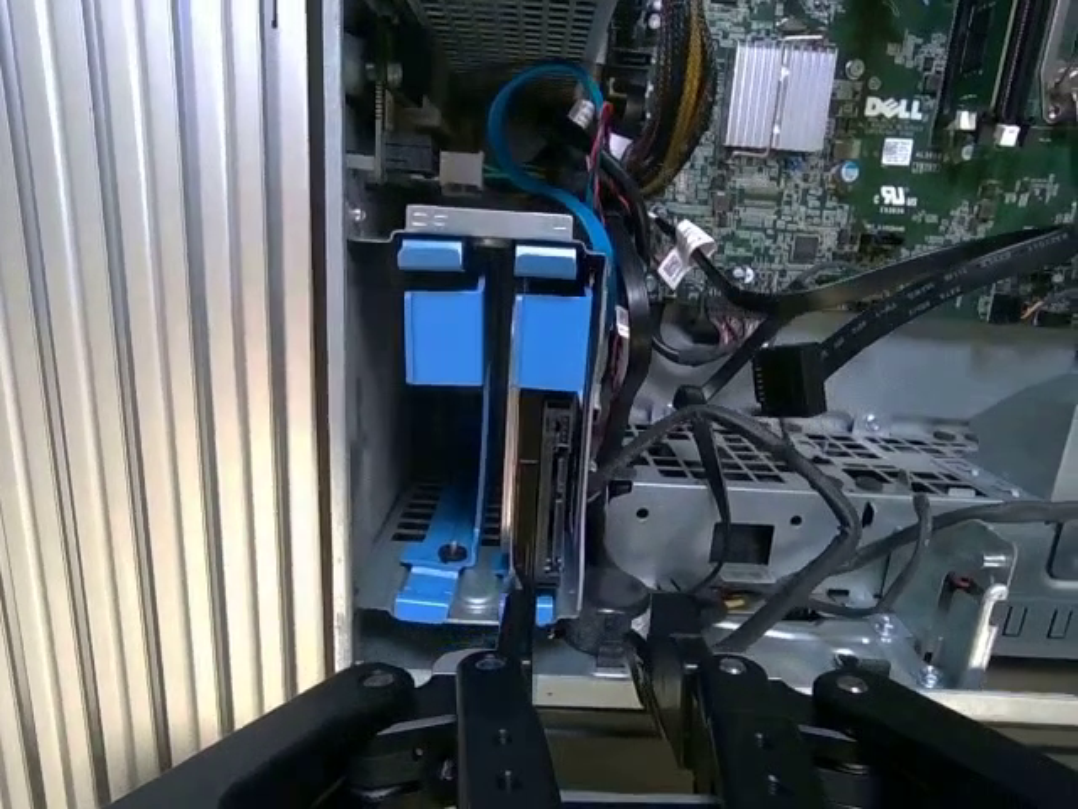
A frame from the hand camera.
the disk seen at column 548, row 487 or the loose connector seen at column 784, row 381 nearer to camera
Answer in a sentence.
Of the disk seen at column 548, row 487 and the loose connector seen at column 784, row 381, the one in front from the camera's view is the loose connector.
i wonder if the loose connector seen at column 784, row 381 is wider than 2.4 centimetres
nope
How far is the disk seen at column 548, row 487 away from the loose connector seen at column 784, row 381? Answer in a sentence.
The estimated distance from the loose connector seen at column 784, row 381 to the disk seen at column 548, row 487 is 9.0 centimetres.
